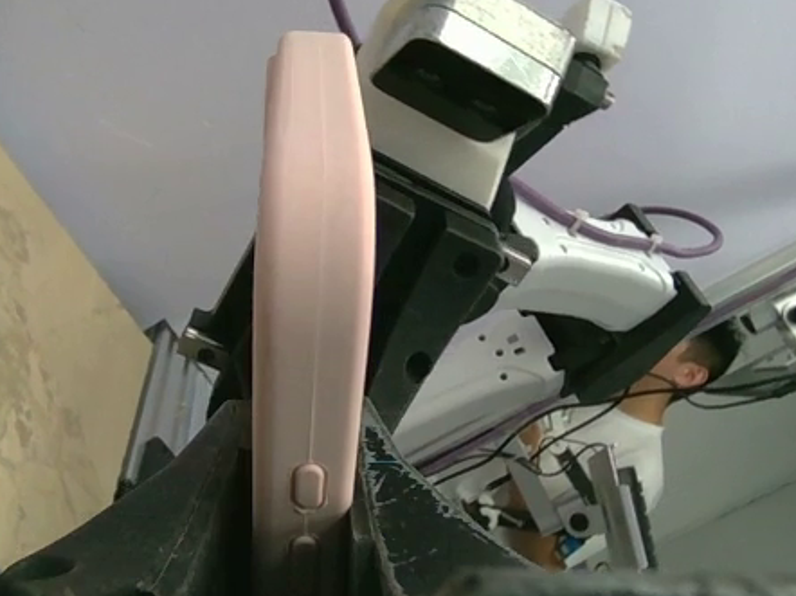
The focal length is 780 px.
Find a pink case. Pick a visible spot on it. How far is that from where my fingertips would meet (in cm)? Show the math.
Where the fingertips would meet: pixel (300, 412), depth: about 14.8 cm
Pink case: pixel (316, 229), depth: about 7.8 cm
Ahead = object depth - fingertip depth = 7.8 - 14.8 = -7.0 cm
Right of the fingertips: about 0.5 cm
Down from the fingertips: about -3.0 cm
Distance = sqrt(ahead^2 + right^2 + down^2) = sqrt((-7.0)^2 + 0.5^2 + (-3.0)^2) = 7.6 cm
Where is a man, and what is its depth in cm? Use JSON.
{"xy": [697, 368], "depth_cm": 88.4}
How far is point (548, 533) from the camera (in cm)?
94.9
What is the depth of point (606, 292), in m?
0.467
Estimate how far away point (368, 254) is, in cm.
8.0
